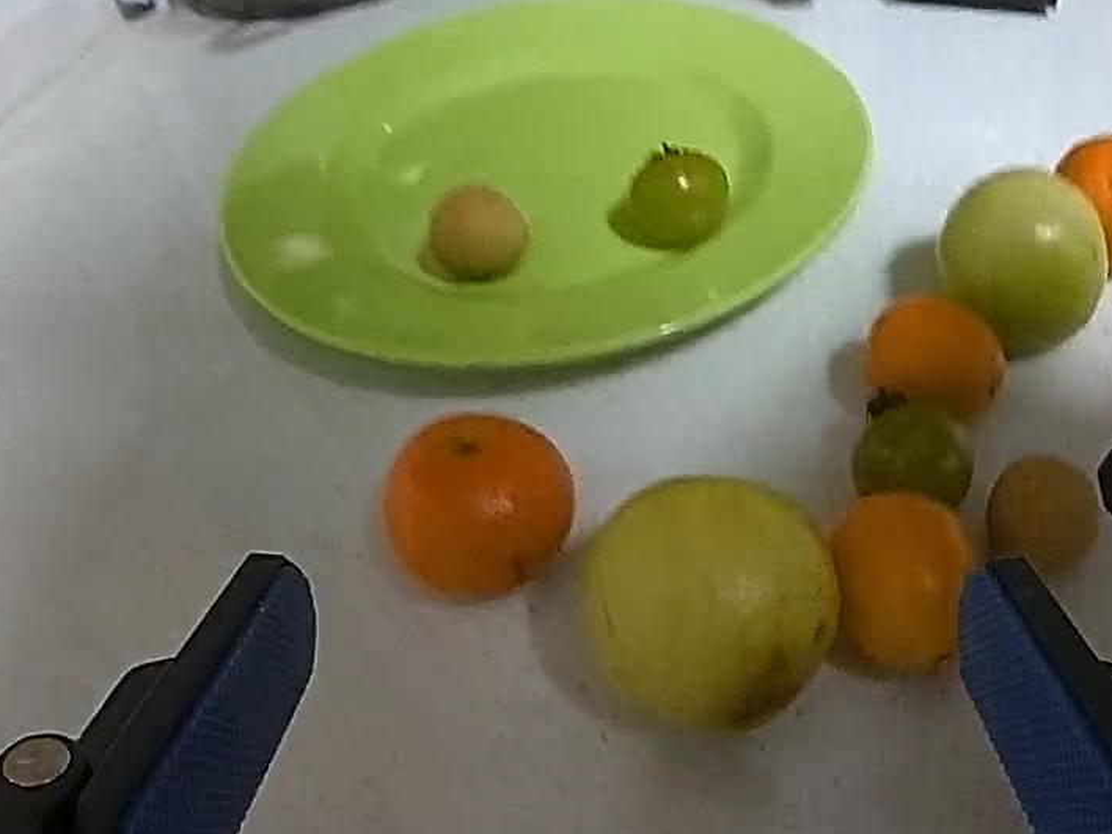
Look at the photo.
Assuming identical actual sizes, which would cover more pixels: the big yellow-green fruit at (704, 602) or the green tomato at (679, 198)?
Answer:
The big yellow-green fruit
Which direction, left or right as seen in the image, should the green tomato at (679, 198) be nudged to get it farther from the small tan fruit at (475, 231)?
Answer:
Right
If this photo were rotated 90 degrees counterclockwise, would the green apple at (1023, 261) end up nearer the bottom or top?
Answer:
Top
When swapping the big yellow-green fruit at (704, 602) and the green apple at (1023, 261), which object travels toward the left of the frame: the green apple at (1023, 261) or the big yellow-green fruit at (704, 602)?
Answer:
The green apple
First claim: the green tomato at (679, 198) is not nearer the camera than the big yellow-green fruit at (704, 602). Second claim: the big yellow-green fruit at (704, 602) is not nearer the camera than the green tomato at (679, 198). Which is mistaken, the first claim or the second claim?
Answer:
The second claim
